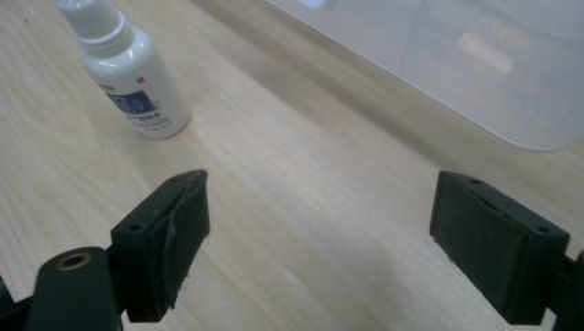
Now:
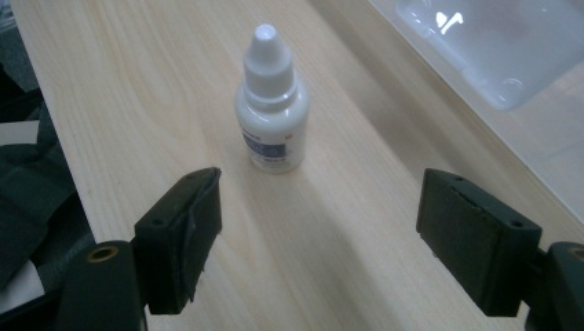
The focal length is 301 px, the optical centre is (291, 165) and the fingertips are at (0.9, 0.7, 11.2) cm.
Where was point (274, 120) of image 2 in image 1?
[119, 63]
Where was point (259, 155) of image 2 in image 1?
[131, 114]
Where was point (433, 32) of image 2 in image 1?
out of view
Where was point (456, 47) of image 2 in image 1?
out of view
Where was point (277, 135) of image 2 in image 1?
[127, 80]
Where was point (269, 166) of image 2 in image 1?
[150, 127]
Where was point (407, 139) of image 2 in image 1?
[287, 83]
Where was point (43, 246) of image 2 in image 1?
out of view
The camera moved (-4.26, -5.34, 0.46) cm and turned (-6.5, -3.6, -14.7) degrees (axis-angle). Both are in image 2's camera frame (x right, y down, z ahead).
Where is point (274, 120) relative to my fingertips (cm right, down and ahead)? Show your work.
Same point in image 1: (119, 63)
Lens distortion: small
With the camera's turn undone = (119, 63) rotated by (6.5, 3.6, 14.7) degrees = (171, -12)
Shift in y = -12 − 120 = -132 px
Pixels from centre = -12 − 165 = -177 px
Depth = (focal length × move down − pixels from centre × move ahead) / shift = (301 × (-5.34) − (-177) × 0.46) / (-132) = (-1607.34 − (-81.42)) / (-132) = -1525.92 / (-132) = 11.6 cm
Right of the camera = (x − centre x) × depth / focal length = (274 − 291) × 11.6 / 301 = -0.7 cm
Down from the camera = (y − centre y) × depth / focal length = (120 − 165) × 11.6 / 301 = -1.7 cm
Offset = (right, down, depth) − fingertips = (-0.7, -1.7, 11.6) − (0.9, 0.7, 11.2) = (-1.6, -2.4, 0.4) cm
Would the fingertips close on that exact spot? no
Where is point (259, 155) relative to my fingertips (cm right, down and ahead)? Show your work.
Same point in image 1: (131, 114)
Lens distortion: small
With the camera's turn undone = (131, 114) rotated by (6.5, 3.6, 14.7) degrees = (172, 43)
Shift in y = 43 − 155 = -112 px
Pixels from centre = 43 − 165 = -122 px
Depth = (focal length × move down − pixels from centre × move ahead) / shift = (301 × (-5.34) − (-122) × 0.46) / (-112) = (-1607.34 − (-56.12)) / (-112) = -1551.22 / (-112) = 13.9 cm
Right of the camera = (x − centre x) × depth / focal length = (259 − 291) × 13.9 / 301 = -1.5 cm
Down from the camera = (y − centre y) × depth / focal length = (155 − 165) × 13.9 / 301 = -0.5 cm
Offset = (right, down, depth) − fingertips = (-1.5, -0.5, 13.9) − (0.9, 0.7, 11.2) = (-2.4, -1.2, 2.7) cm
Would the fingertips close on that exact spot? no
